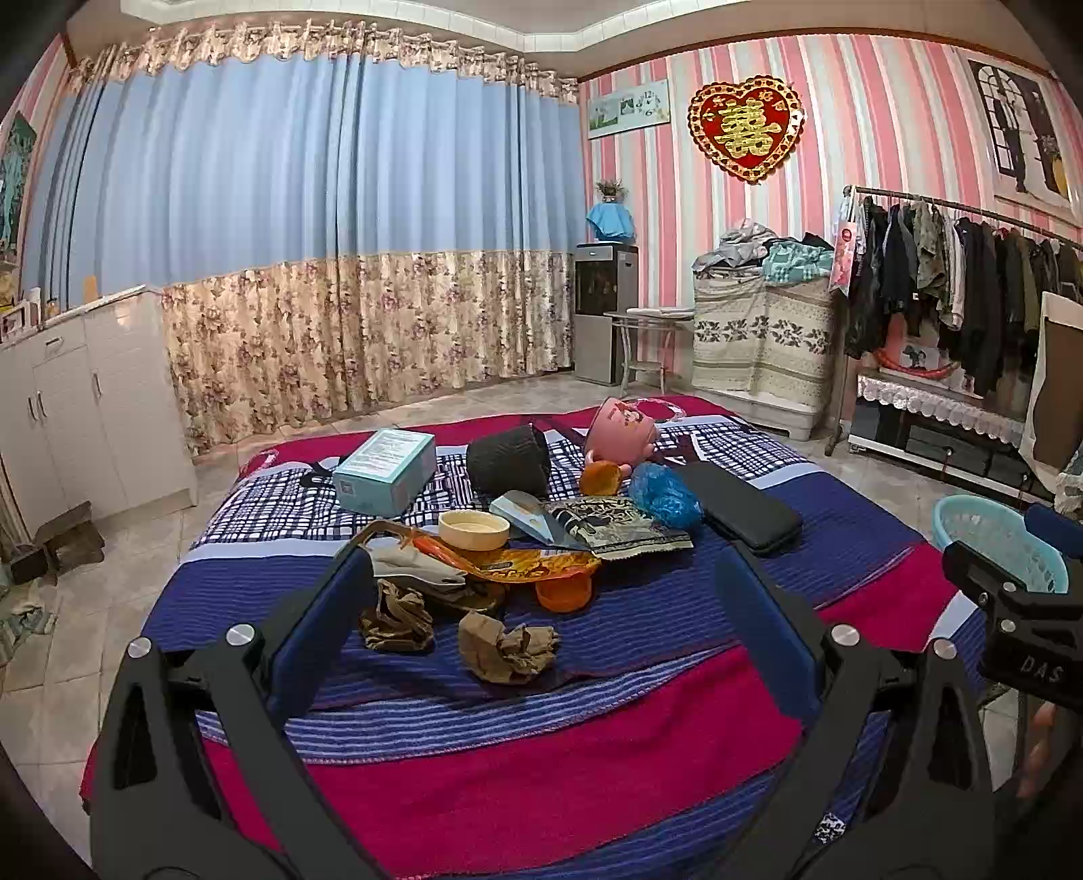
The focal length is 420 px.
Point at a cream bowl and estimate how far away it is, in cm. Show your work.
Location: (474, 530)
Endpoints: (438, 528), (509, 532)
Apparent span = sqrt((509 - 438)^2 + (532 - 528)^2) = 71 px
Real span ≈ 5.8 cm
Depth = focal length * real span / apparent span = 420 * 5.8 / 71 = 34.3 cm
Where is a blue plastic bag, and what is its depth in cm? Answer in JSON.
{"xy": [664, 494], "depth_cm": 33.9}
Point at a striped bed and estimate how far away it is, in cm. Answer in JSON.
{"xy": [610, 745], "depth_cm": 17.0}
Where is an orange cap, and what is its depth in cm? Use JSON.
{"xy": [564, 593], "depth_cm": 27.5}
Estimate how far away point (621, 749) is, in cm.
16.7
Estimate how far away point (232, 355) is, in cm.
174.0
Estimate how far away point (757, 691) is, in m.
0.188
